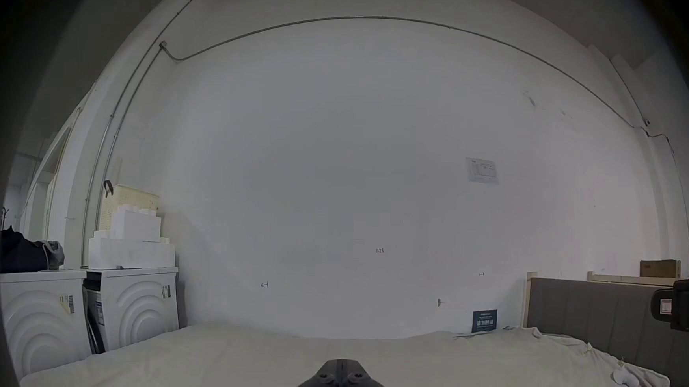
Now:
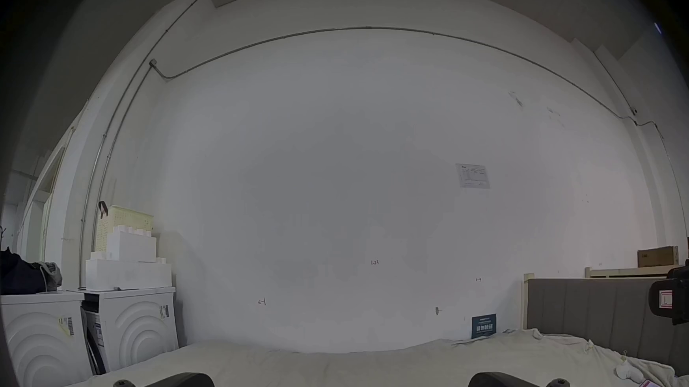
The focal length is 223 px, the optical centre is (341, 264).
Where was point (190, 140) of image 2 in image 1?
[198, 121]
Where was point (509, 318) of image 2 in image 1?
[510, 315]
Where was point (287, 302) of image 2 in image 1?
[290, 287]
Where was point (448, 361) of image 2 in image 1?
[448, 353]
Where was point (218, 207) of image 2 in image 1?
[225, 189]
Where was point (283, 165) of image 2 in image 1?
[292, 150]
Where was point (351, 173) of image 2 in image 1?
[361, 160]
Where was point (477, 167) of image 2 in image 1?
[486, 163]
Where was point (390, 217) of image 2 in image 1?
[397, 207]
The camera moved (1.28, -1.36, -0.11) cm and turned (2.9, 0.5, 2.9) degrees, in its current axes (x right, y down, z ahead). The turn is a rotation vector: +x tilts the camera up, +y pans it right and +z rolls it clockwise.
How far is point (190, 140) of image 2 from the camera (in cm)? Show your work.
Same point in image 1: (198, 121)
Lens distortion: too large to triangulate
Depth ~ 132.7 cm
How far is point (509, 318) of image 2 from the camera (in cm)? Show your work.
Same point in image 1: (510, 315)
Lens distortion: too large to triangulate
Depth ~ 109.9 cm
